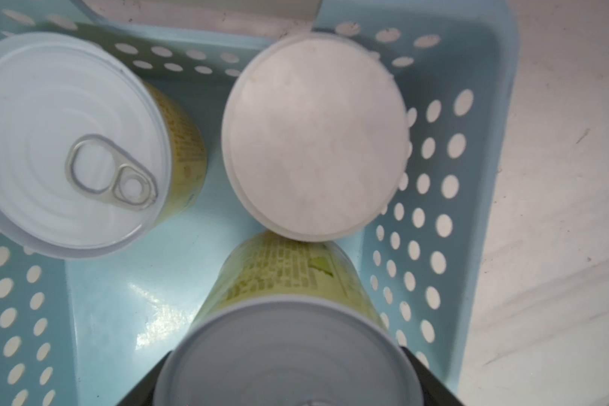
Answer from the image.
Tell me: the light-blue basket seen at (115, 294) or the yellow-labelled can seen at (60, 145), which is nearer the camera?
The yellow-labelled can.

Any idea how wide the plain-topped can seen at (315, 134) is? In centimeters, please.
6.4 cm.

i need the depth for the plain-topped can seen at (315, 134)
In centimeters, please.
8.5 cm.

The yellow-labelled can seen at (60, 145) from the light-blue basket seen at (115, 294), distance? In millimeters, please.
105 mm.

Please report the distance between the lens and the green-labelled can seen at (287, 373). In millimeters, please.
66 mm.

